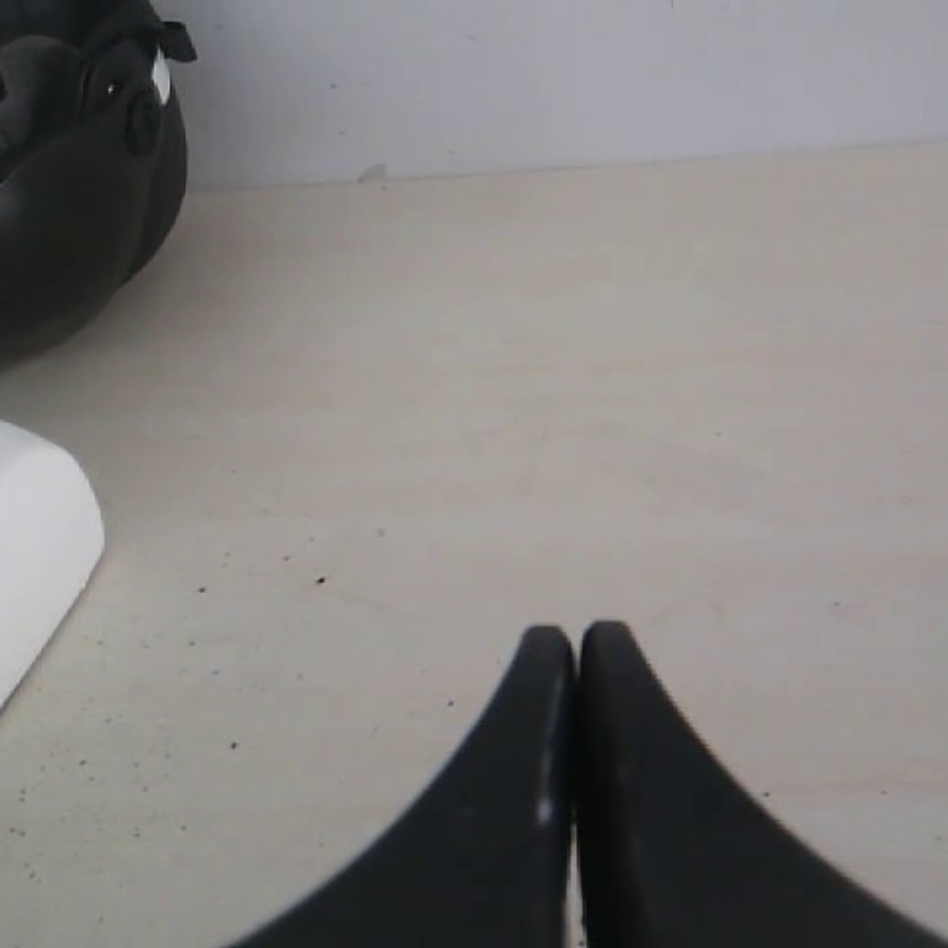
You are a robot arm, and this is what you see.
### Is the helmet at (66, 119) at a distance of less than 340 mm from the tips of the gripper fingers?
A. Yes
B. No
B

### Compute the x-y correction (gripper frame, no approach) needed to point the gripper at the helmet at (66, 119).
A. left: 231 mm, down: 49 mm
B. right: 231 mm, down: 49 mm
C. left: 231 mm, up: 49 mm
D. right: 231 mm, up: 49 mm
C

